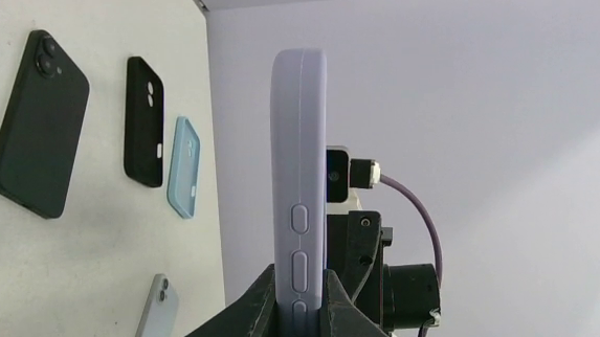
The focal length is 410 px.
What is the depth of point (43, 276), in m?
0.33
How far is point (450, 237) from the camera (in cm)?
86.4
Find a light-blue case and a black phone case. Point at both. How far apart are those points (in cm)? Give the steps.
Light-blue case: pixel (183, 176), depth ≈ 62.9 cm
Black phone case: pixel (143, 121), depth ≈ 50.4 cm
Gap across the image ≈ 5.2 cm
Depth gap = 62.9 − 50.4 = 12.5 cm
Distance = √(gap across the image² + depth gap²) = √(5.2² + 12.5²) = 13.5 cm
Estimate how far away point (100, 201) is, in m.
0.41
